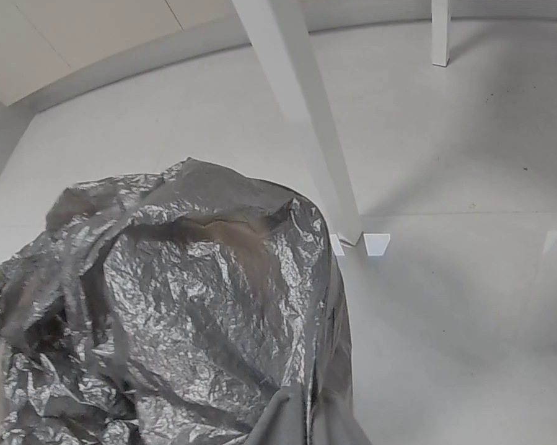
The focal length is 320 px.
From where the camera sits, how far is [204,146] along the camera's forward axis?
57.8 centimetres

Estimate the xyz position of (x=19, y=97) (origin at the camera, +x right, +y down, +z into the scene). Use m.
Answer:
(-0.856, -0.404, 0.850)

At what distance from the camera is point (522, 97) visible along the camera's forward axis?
0.406 metres

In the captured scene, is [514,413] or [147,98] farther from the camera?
[147,98]

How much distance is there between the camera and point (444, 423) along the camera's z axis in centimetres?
27.5

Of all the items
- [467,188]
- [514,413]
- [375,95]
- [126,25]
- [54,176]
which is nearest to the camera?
[514,413]

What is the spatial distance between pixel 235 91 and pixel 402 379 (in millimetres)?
585

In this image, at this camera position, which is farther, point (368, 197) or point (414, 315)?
point (368, 197)

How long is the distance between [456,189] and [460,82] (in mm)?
217

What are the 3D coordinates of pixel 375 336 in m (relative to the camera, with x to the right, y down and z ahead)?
(0.109, 0.130, 0.341)

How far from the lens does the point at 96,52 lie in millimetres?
689

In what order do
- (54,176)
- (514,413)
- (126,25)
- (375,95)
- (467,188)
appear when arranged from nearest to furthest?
(514,413) → (467,188) → (375,95) → (126,25) → (54,176)

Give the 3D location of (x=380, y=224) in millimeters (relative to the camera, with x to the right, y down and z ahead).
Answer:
(130, 3, 399)

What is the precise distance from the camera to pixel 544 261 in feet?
1.003

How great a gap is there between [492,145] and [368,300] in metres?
0.286

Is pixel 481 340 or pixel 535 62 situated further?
pixel 535 62

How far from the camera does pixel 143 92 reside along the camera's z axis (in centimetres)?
76.0

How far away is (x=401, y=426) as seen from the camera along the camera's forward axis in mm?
289

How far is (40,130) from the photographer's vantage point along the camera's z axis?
908 millimetres

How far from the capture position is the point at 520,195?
0.349 m

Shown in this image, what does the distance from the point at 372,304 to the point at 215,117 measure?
458 mm

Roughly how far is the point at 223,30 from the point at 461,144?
1.845ft

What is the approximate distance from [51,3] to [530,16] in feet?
3.394
